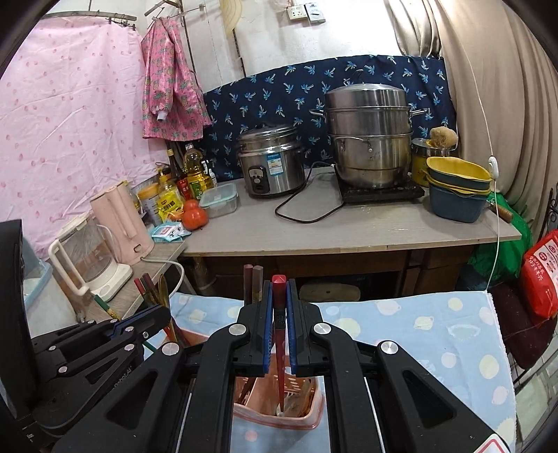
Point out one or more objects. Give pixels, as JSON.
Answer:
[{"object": "red chopstick", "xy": [281, 380]}, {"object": "pink holder", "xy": [310, 408]}]

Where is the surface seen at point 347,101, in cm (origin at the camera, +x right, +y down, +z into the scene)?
(18.9, -37.6, 50.8)

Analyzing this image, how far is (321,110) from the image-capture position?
0.850 metres

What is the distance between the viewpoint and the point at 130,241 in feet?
1.781

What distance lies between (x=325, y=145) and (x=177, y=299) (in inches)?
35.38

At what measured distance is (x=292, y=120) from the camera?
2.945 feet

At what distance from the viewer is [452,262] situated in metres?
0.581

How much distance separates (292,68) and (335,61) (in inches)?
7.61

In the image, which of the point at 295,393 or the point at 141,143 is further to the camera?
the point at 141,143

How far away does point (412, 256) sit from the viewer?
621mm

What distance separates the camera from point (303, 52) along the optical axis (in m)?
0.773

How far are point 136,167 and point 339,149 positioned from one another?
904 millimetres

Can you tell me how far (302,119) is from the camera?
0.887 metres

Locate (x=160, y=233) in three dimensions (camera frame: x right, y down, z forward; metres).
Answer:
(-0.417, -0.001, 0.674)

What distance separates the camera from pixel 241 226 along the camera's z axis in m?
0.686

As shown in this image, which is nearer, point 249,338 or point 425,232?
point 249,338

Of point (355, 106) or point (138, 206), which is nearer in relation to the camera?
point (355, 106)

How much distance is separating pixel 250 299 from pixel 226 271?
647 mm
